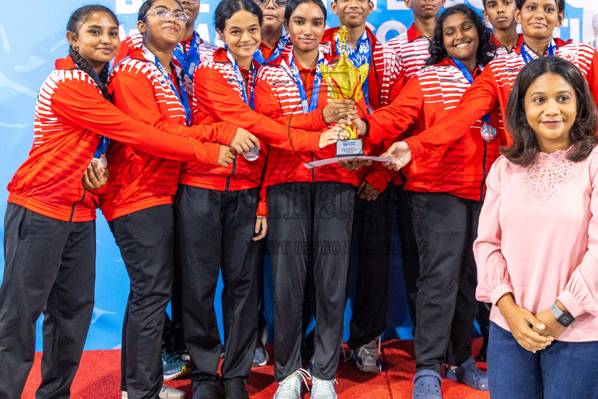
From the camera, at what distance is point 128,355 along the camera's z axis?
9.30 ft

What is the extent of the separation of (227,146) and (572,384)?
1.67 metres

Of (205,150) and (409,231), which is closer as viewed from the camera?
(205,150)

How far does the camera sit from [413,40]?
3383 millimetres

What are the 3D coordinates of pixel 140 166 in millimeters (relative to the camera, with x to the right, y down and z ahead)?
(-697, -146, 2797)

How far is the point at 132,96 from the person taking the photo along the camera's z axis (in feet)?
9.10

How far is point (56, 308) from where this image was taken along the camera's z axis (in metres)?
2.81

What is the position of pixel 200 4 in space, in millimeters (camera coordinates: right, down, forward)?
(-585, -1159, 3694)

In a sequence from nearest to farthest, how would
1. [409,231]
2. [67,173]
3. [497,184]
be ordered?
[497,184]
[67,173]
[409,231]

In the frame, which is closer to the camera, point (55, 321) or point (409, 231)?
point (55, 321)

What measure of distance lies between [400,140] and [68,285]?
1718 mm

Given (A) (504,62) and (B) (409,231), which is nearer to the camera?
(A) (504,62)

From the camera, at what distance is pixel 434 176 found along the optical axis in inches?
117

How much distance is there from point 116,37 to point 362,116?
3.81 ft

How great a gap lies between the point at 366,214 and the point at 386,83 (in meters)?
0.74

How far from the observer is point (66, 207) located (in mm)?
2659

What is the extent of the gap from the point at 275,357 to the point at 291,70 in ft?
4.49

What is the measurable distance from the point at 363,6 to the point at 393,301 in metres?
1.83

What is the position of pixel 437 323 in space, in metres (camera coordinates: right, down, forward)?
(0.67, 0.59, 3.01)

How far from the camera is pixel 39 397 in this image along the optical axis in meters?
2.86

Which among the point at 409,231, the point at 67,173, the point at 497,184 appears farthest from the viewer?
the point at 409,231

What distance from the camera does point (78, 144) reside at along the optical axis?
2687mm

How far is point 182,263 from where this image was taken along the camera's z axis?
9.57 ft
